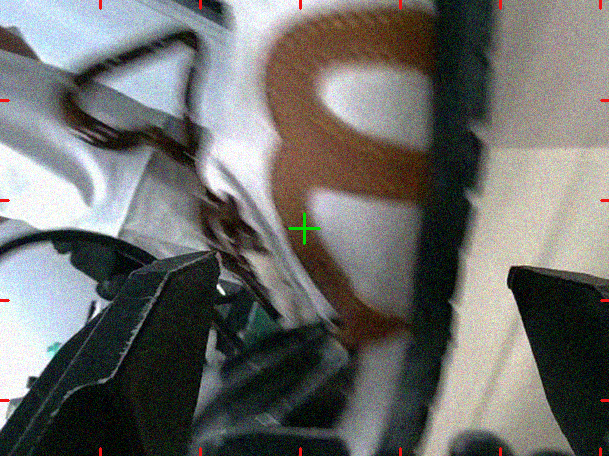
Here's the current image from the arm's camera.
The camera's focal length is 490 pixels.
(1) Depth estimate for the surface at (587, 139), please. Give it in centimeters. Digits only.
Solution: 27.4
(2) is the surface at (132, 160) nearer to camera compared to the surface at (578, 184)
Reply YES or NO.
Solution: NO
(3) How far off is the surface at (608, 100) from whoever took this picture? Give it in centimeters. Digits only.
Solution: 26.9
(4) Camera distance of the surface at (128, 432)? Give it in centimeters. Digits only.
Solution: 6.1
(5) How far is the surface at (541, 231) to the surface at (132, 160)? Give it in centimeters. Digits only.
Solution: 84.1
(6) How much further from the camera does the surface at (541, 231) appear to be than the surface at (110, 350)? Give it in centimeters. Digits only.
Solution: 21.8
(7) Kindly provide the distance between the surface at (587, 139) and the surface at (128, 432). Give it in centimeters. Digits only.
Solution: 29.2
